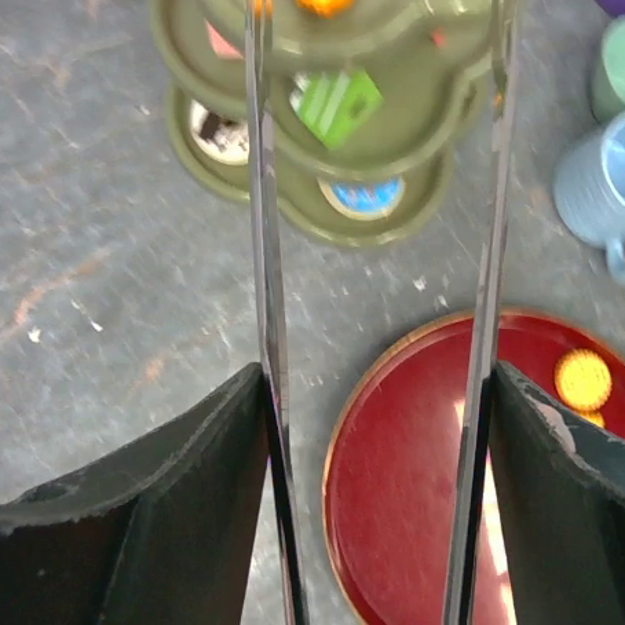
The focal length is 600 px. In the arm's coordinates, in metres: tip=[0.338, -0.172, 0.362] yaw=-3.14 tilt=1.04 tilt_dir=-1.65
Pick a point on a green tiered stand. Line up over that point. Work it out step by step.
Green tiered stand: pixel (426, 70)
Spot straight below the gripper: (325, 384)
Gap right in the picture: about 0.057 m
Gap up in the picture: about 0.200 m
Picture right, in the arm's axes = (cos(yaw), sin(yaw)) = (cos(-3.14), sin(-3.14)) = (-1.000, -0.002)
Picture up, in the arm's axes = (-sin(yaw), cos(yaw)) = (0.002, -1.000)
Move = gap right * picture right + gap up * picture up = 0.057 * (-1.000, -0.002) + 0.200 * (0.002, -1.000) = (-0.057, -0.200) m
Goal = tip + move = (0.338, -0.172) + (-0.057, -0.200) = (0.281, -0.372) m
Distance to move = sqrt((-0.057)^2 + (-0.200)^2) = 0.208 m
Already lined up (within 0.02 m)? 0.208 >= 0.02, so no
